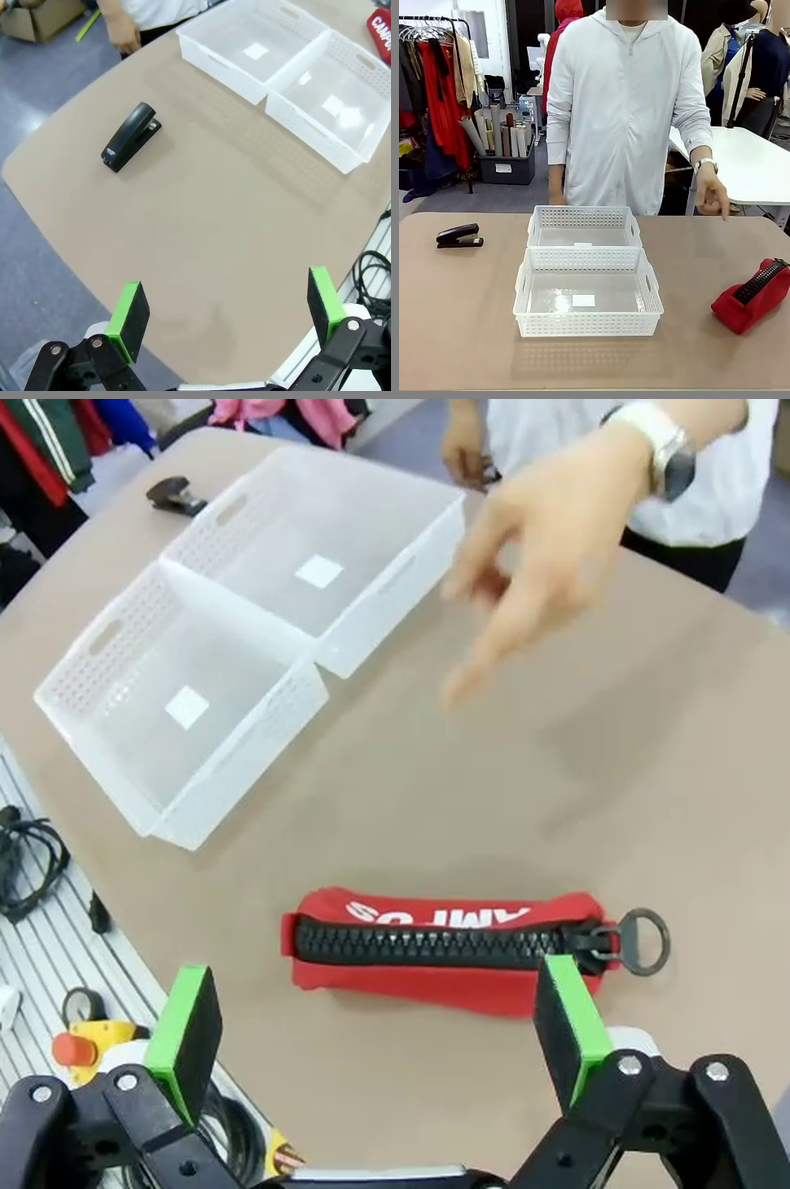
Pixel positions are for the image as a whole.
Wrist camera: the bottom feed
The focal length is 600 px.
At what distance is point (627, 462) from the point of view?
0.953ft

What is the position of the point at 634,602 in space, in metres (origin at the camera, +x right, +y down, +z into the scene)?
(0.223, -0.178, 0.507)

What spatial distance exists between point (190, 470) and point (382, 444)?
1.725 meters

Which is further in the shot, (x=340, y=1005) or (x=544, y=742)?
(x=544, y=742)

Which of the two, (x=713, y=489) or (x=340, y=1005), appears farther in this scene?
(x=713, y=489)

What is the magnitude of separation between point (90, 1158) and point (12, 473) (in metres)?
2.030

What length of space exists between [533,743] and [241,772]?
0.821 ft

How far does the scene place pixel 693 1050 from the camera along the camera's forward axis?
13.78 inches

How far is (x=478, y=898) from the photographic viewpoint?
1.439 ft

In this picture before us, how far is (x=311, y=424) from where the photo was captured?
1974 mm

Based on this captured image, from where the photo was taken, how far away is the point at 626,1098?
8.3 centimetres

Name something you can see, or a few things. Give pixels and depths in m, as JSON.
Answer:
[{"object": "red pouch", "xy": [456, 943], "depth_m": 0.328}]

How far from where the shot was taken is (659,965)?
335mm

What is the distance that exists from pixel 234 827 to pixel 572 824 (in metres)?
0.291

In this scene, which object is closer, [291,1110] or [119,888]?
[291,1110]

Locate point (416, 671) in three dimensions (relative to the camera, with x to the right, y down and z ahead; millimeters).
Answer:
(21, -112, 540)

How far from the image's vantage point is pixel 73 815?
594mm

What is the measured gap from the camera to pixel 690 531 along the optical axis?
57.9 centimetres
